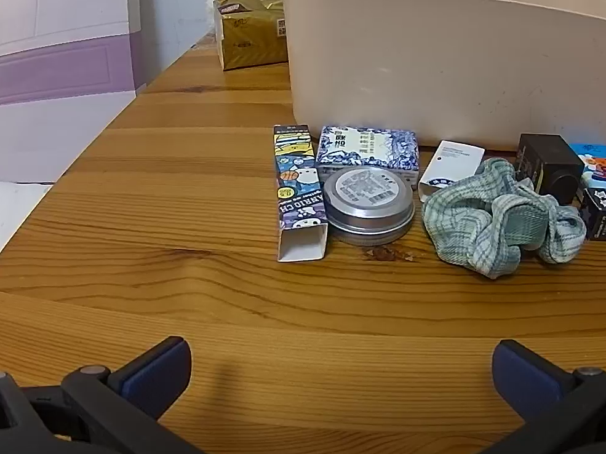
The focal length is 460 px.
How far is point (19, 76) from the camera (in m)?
0.619
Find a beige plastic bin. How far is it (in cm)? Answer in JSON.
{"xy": [443, 51], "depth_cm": 26.9}
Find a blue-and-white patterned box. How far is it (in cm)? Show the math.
Pixel: (344, 146)
Endpoints: (318, 151), (418, 159)
Apparent size = sqrt((418 - 318)^2 + (159 - 151)^2) = 100 px
True size ≈ 6.2 cm
Depth = focal length * true size / apparent size = 460 * 6.2 / 100 = 28.5 cm
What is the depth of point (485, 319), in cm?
20.6
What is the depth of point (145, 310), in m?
0.205
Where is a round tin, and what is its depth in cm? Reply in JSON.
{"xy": [368, 204], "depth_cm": 24.2}
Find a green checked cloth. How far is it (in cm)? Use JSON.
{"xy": [481, 221], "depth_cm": 22.3}
